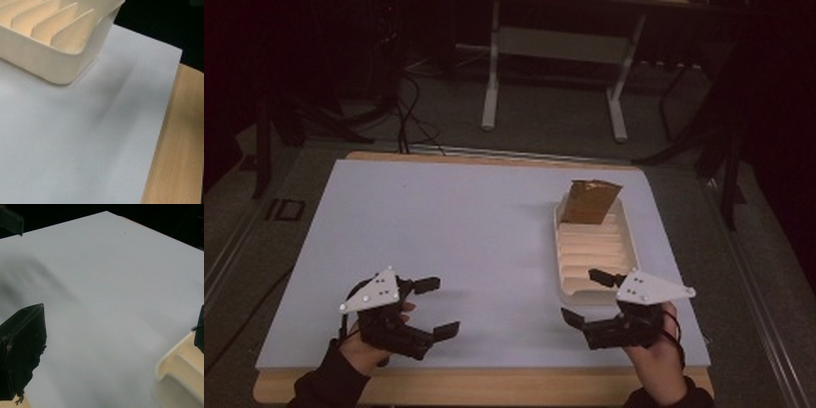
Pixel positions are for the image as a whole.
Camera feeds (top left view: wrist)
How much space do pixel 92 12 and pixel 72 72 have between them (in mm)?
114

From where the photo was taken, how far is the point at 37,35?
0.336m

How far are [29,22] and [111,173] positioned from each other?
0.199 metres

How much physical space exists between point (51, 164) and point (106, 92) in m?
0.143

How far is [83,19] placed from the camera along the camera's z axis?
384mm

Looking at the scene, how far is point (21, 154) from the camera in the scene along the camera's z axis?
0.256 m

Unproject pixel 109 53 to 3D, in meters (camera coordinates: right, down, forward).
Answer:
(0.010, -0.076, 0.468)

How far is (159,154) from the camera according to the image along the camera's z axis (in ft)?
1.137

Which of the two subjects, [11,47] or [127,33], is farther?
[127,33]

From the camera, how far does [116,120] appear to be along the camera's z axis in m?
0.339

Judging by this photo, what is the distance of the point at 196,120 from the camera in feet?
1.405

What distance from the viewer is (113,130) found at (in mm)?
325

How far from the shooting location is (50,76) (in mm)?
343

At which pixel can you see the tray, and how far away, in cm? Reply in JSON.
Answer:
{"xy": [17, 44], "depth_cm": 33.0}

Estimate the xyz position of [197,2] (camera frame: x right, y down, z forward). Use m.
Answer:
(0.069, -0.074, 0.229)

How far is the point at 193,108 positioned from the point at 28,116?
0.253 meters

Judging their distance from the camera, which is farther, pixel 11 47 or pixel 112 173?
pixel 11 47

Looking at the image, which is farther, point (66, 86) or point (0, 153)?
point (66, 86)
